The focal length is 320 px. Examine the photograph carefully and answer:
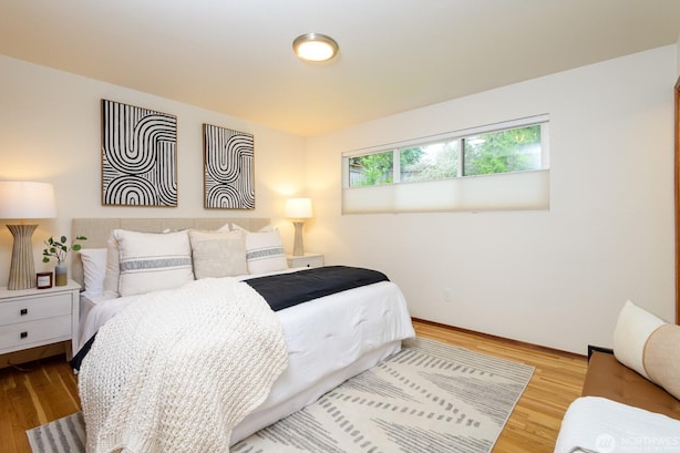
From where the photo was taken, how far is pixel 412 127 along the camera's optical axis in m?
3.58

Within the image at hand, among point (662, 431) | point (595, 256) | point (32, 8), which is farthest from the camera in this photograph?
point (595, 256)

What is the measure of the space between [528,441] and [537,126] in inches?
96.7

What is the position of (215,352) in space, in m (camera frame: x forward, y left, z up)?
(1.44, 0.56, -0.56)

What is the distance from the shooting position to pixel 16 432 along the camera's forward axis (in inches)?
68.1

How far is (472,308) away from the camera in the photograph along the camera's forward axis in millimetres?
3177

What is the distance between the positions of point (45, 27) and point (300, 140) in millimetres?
2897

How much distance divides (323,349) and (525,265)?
6.51 feet

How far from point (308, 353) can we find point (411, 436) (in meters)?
0.70

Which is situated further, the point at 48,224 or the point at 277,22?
the point at 48,224

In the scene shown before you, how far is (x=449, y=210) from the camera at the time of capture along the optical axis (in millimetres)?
3336

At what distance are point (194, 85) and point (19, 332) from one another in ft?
7.47

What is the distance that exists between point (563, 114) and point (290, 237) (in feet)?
11.0

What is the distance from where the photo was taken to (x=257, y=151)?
4.07m

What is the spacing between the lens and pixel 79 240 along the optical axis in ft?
8.87

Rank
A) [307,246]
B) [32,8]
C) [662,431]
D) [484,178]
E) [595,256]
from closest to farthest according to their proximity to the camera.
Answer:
[662,431] < [32,8] < [595,256] < [484,178] < [307,246]

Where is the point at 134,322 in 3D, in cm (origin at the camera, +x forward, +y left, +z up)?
(155, 98, -46)

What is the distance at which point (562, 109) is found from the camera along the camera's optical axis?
2.66 meters

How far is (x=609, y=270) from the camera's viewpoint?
2.48 m

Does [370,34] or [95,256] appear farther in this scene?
[95,256]

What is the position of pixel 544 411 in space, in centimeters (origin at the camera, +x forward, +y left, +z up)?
(189, -120, -109)

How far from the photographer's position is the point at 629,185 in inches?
94.5

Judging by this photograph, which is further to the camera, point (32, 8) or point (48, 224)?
point (48, 224)
